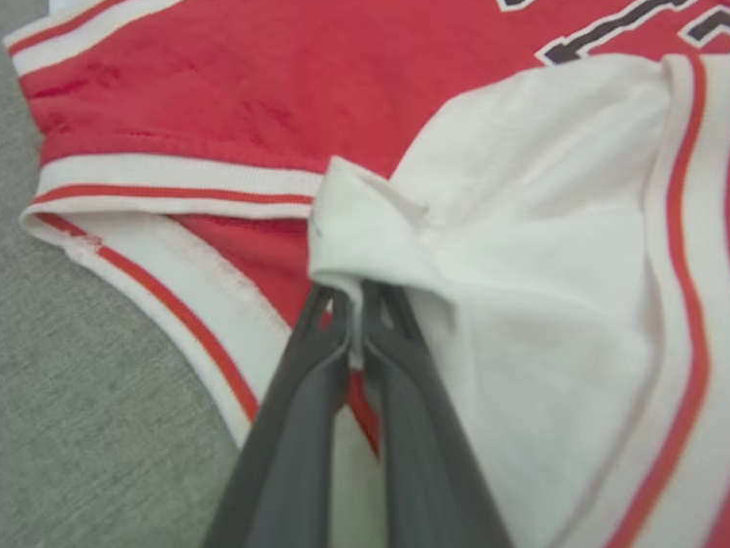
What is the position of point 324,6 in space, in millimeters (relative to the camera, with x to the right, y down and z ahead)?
(-13, -90, 152)

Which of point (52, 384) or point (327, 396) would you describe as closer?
point (327, 396)

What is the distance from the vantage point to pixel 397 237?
91 mm

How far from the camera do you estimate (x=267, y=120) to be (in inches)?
5.28

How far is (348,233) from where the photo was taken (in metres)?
0.09

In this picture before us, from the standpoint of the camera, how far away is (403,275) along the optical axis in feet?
0.28

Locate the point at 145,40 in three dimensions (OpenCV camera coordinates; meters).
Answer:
(-0.072, -0.077, 0.146)

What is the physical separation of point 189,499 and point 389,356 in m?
0.06

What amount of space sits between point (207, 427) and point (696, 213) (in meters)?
0.12

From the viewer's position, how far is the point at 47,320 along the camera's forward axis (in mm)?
117

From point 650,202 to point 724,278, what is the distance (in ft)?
0.07

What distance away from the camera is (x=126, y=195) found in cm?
11.9

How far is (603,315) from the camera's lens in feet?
0.33

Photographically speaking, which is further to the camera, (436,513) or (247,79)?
(247,79)

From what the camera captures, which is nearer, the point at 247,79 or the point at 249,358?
the point at 249,358

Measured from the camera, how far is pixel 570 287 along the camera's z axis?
0.350 ft

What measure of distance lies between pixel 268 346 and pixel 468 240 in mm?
53
